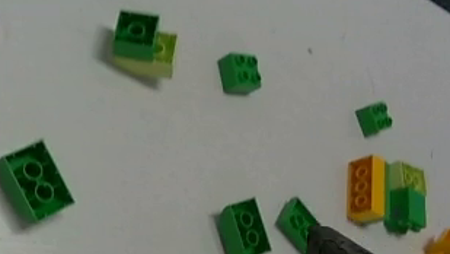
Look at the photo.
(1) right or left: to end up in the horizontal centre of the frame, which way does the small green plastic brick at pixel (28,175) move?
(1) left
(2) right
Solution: 2
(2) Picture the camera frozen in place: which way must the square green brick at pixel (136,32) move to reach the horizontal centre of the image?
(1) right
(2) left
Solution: 1
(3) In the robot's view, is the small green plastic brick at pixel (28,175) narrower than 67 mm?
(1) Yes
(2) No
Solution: 1
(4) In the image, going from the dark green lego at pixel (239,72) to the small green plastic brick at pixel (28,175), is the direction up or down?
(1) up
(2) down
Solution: 2
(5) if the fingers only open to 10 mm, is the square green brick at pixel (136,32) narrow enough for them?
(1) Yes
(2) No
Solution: 2
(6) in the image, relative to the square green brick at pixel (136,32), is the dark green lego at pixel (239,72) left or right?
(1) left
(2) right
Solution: 2
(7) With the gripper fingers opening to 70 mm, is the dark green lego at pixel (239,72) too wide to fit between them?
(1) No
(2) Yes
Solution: 1
